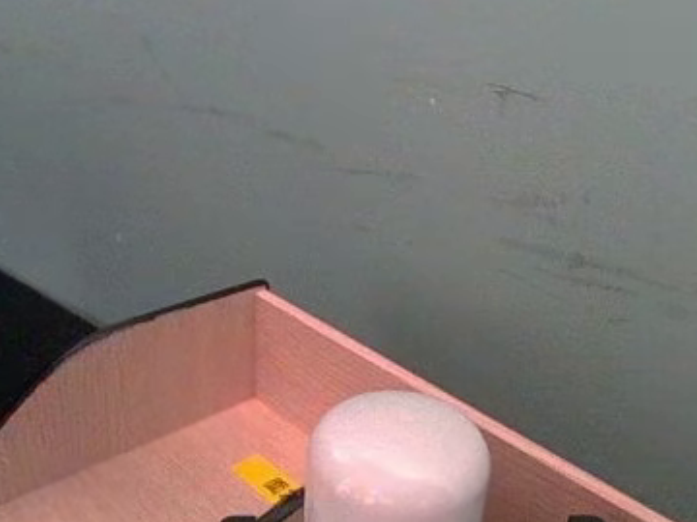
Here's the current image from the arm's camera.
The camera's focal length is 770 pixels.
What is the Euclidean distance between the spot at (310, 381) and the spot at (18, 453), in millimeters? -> 102 millimeters
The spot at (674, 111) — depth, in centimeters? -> 25.4 centimeters
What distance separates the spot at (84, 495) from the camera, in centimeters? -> 25.8 centimeters
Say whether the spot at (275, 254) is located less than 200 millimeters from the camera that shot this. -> nope
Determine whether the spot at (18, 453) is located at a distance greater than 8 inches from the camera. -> yep
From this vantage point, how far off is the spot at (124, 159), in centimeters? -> 47.6 centimeters
